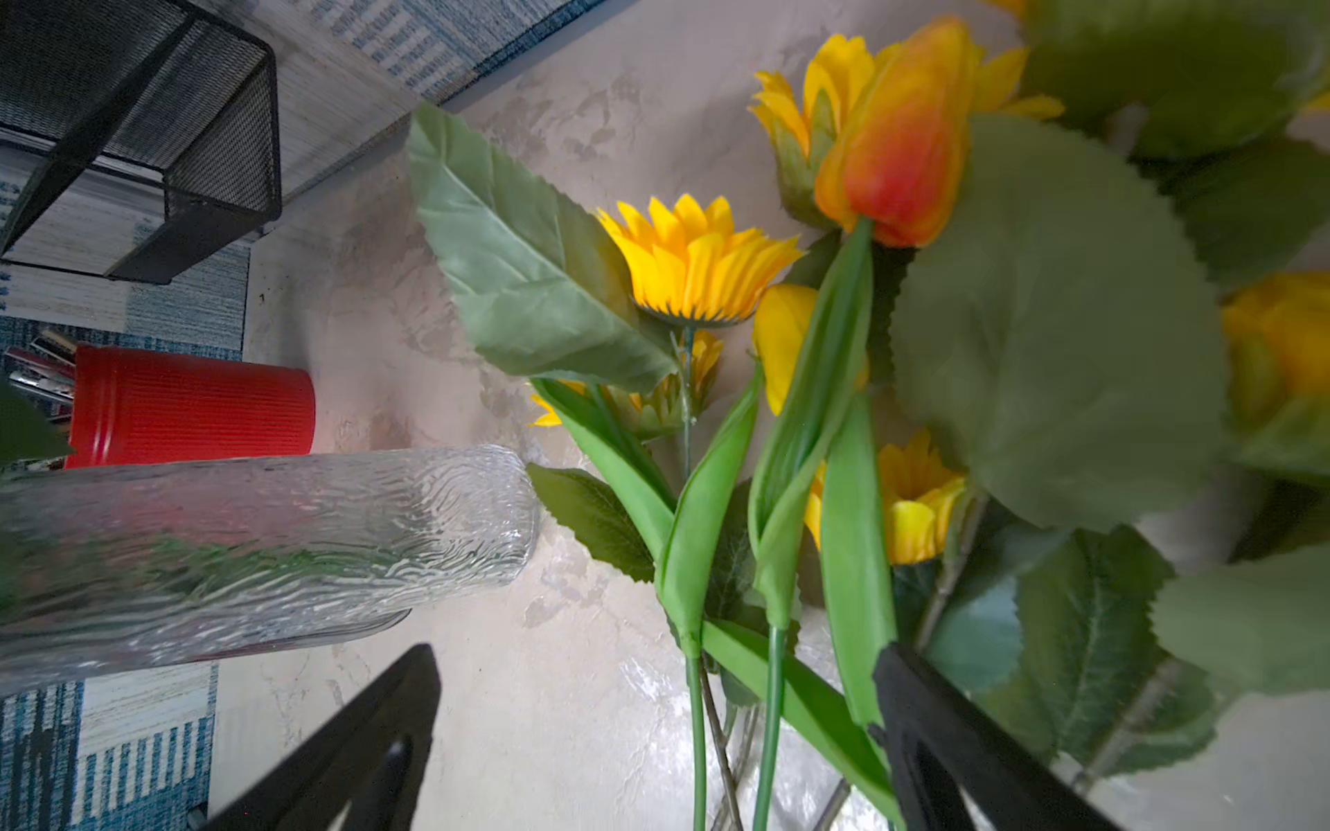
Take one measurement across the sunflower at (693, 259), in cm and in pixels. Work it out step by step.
Actual size ≈ 5.7 cm
Endpoints: (627, 263), (801, 255)
Apparent size = √((801 − 627)² + (263 − 255)²) = 174 px
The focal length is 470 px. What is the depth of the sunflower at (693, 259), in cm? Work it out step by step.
Distance = focal length × actual size / apparent size = 470 × 5.7 / 174 = 15.4 cm
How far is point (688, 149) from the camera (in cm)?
24.3
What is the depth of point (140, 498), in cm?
16.4
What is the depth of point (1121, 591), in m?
0.135
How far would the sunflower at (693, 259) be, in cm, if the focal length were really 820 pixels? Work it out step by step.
Distance = focal length × actual size / apparent size = 820 × 5.7 / 174 = 26.9 cm
